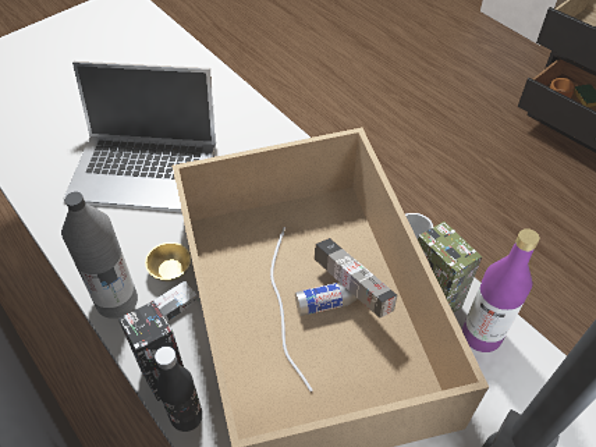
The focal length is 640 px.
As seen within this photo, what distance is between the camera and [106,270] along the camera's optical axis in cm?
112.7

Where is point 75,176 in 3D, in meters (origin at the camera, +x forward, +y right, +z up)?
(1.476, -0.523, 0.112)

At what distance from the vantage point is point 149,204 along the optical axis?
55.92 inches

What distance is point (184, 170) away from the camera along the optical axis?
1.280 metres

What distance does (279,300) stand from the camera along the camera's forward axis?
1263 mm

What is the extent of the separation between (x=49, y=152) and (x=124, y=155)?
19.8 cm

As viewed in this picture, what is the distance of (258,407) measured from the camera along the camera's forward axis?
44.27 inches

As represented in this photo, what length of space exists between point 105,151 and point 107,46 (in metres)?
0.441

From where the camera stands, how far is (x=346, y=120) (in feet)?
9.480

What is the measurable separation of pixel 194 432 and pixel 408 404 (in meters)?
0.388

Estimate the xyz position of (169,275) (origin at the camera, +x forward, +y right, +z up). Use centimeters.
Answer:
(130.6, -26.8, -10.7)

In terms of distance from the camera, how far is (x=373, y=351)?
1.198 meters

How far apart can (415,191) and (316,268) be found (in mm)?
1386

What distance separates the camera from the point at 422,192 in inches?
102.91

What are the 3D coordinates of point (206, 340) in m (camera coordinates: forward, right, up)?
(1.213, -0.177, -0.227)

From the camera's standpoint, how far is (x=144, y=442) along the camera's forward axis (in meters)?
1.943
